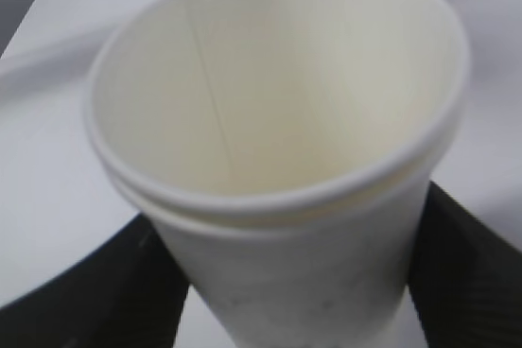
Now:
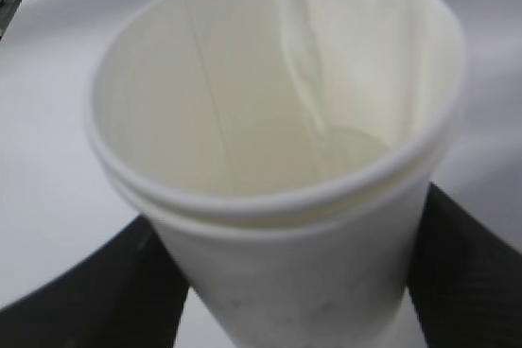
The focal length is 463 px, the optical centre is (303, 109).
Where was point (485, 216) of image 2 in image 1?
hidden
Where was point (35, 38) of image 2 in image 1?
[6, 104]
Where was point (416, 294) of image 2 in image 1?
on the gripper
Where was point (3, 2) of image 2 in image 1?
out of view
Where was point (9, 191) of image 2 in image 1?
out of view
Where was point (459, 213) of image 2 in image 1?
on the gripper
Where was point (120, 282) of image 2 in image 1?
on the gripper
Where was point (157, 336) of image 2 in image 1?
on the gripper
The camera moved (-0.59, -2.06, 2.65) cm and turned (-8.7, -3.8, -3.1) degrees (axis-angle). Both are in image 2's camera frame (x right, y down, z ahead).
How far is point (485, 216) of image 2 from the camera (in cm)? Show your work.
Same point in image 1: hidden, so can't triangulate
Estimated depth ≈ 17.9 cm
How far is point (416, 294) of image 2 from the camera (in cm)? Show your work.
Same point in image 1: it moves with the camera, so can't triangulate
Estimated depth ≈ 10.9 cm
